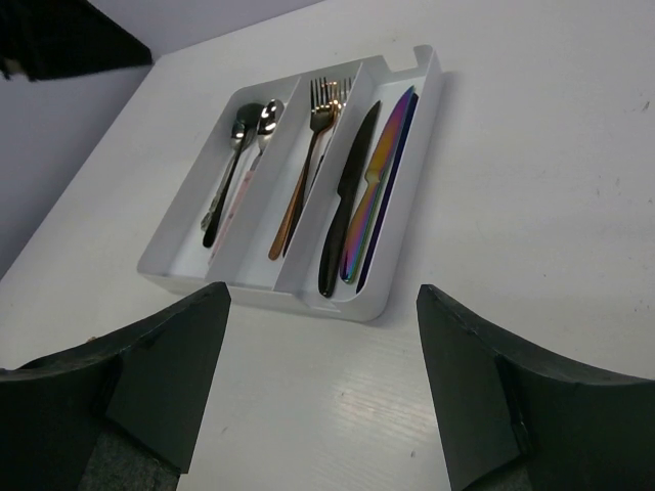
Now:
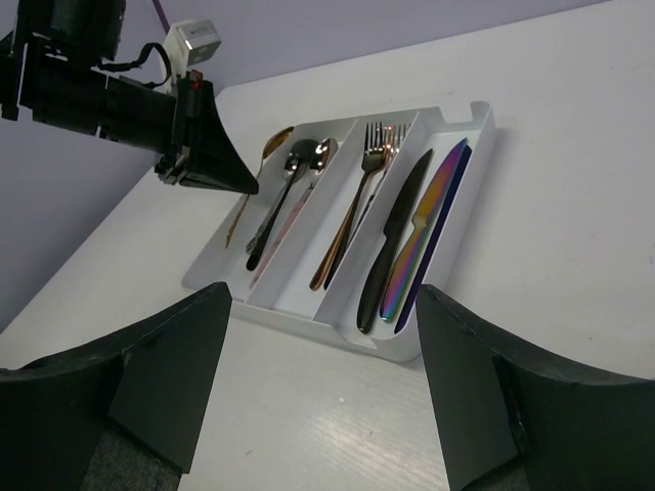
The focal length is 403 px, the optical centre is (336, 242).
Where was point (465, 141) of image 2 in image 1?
[412, 89]
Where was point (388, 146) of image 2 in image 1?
[335, 102]
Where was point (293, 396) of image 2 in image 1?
[263, 368]
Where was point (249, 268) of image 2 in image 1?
[206, 245]
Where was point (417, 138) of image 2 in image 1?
[363, 91]
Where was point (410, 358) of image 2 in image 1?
[374, 316]
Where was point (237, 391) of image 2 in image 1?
hidden
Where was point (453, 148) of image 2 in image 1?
[401, 98]
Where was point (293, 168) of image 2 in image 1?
[239, 135]
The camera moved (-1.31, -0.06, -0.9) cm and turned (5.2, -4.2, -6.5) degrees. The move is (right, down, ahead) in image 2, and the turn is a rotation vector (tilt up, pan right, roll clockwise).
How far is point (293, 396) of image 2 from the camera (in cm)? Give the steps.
Same point in image 1: (263, 368)
Lens distortion: small
Without the rotation = (263, 368) rotated by (-5.2, 4.2, 6.5) degrees = (275, 400)
Disparity in x = 275 − 293 = -18 px
Pixels from centre = 275 − 336 = -61 px
Depth = (focal length × move right − pixels from centre × move ahead) ÷ disparity = (403 × (-1.31) − (-61) × (-0.9)) ÷ (-18) = (-527.93 − 54.9) ÷ (-18) = -582.83 ÷ (-18) = 32.4 cm
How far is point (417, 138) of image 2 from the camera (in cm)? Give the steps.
Same point in image 1: (363, 91)
Lens distortion: small
Without the rotation = (363, 91) rotated by (-5.2, 4.2, 6.5) degrees = (406, 136)
Disparity in x = 406 − 417 = -11 px
Pixels from centre = 406 − 336 = 70 px
Depth = (focal length × move right − pixels from centre × move ahead) ÷ disparity = (403 × (-1.31) − 70 × (-0.9)) ÷ (-11) = (-527.93 − (-63)) ÷ (-11) = -464.93 ÷ (-11) = 42.3 cm
